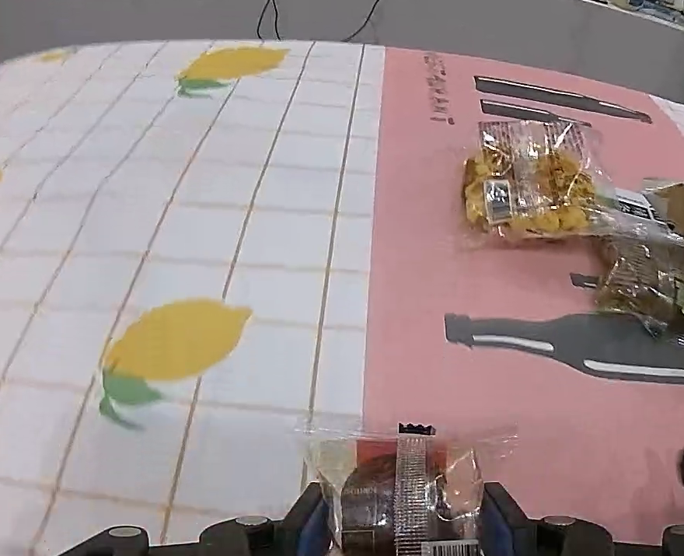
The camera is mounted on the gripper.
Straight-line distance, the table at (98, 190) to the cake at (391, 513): 30 centimetres.
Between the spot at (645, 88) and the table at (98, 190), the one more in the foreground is the table at (98, 190).
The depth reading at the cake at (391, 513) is 13 centimetres.
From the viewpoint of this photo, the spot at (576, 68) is 152 centimetres away.
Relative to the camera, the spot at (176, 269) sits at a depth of 30 centimetres.
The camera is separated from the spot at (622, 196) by 37 centimetres.
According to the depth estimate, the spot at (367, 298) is 29 centimetres from the camera.
